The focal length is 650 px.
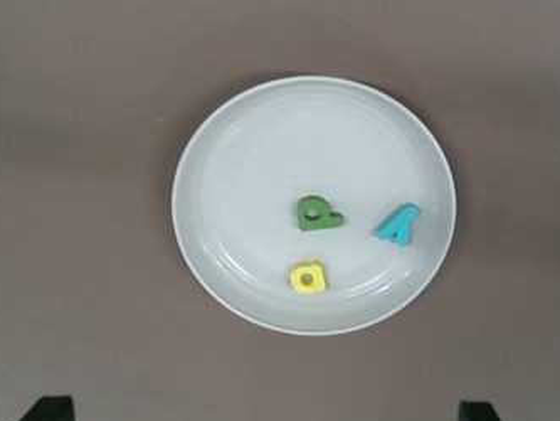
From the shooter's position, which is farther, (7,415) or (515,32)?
(7,415)

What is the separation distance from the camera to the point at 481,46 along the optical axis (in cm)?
42.1

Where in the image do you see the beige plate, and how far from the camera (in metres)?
(221, 159), 0.460 metres

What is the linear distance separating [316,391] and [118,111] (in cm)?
27.5

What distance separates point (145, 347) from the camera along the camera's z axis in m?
0.543

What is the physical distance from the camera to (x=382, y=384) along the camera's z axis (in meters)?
0.536

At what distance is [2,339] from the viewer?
0.552 meters

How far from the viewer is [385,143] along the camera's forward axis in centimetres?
44.7

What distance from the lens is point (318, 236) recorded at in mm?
484

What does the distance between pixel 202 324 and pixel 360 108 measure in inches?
8.56

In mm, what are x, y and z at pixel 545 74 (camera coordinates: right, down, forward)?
(180, -91, 425)

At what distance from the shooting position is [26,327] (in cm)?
54.4

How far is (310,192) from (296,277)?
0.220 feet

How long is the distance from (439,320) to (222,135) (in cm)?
22.2

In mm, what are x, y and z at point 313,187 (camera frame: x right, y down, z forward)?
(25, -17, 468)

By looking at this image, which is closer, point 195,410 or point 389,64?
point 389,64

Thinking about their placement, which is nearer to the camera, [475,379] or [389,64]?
[389,64]

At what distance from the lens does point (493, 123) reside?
442mm
